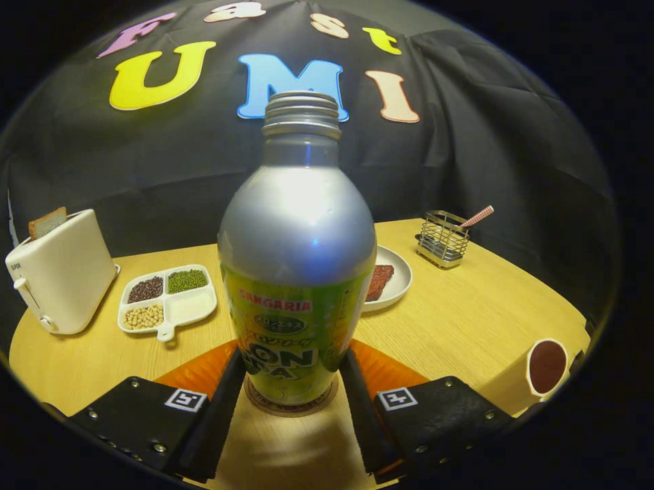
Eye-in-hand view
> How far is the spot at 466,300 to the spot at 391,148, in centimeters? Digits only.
62.7
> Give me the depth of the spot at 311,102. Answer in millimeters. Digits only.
66
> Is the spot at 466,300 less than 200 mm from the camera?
no
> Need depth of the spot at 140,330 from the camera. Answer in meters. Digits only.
0.190
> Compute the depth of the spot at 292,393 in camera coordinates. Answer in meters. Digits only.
0.109
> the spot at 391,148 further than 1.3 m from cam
no
